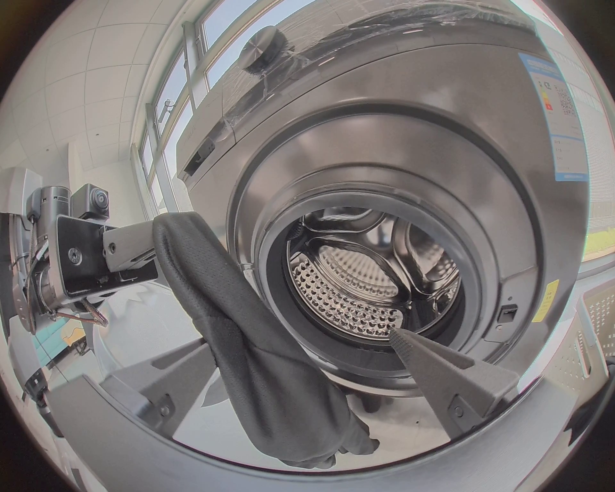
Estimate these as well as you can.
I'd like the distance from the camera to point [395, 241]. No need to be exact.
Estimated at 16 inches.
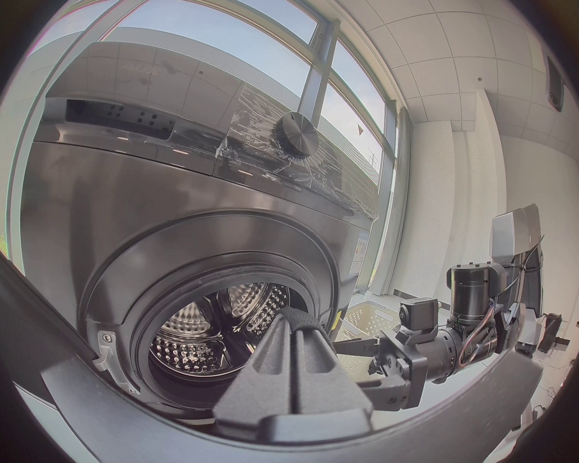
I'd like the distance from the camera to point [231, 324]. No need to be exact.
Estimated at 20 inches.
